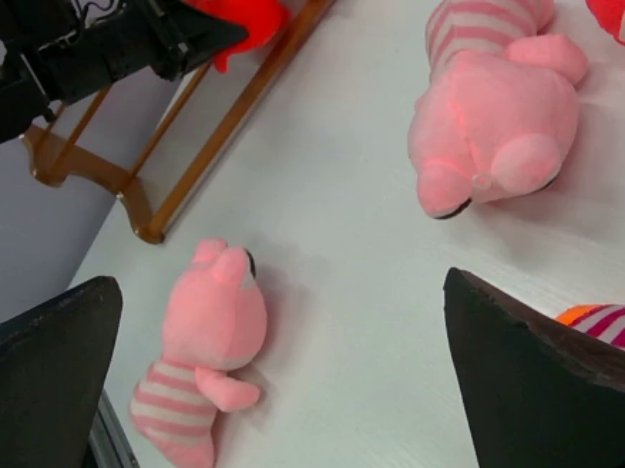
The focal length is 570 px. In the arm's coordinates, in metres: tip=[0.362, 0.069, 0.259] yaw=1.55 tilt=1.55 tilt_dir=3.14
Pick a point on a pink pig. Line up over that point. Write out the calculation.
Pink pig: pixel (491, 133)
Spot straight below the gripper: (603, 456)
Error right in the image ≈ 0.018 m (measured in the arm's xy plane; from this camera angle, the point appears left of the landing spot)
Error up in the image ≈ 0.163 m
Image right, in the arm's axes = (cos(yaw), sin(yaw)) = (cos(1.55), sin(1.55)) = (0.021, 1.000)
Image up, in the arm's axes = (-sin(yaw), cos(yaw)) = (-1.000, 0.021)
Move = error right * image right + error up * image up = 0.018 * (0.021, 1.000) + 0.163 * (-1.000, 0.021) = (-0.163, 0.021) m
Target = tip + move = (0.362, 0.069) + (-0.163, 0.021) = (0.199, 0.090) m
Distance to move = sqrt((-0.163)^2 + 0.021^2) = 0.164 m
Lined up before moving (within 0.02 m)? 0.164 >= 0.02, so no
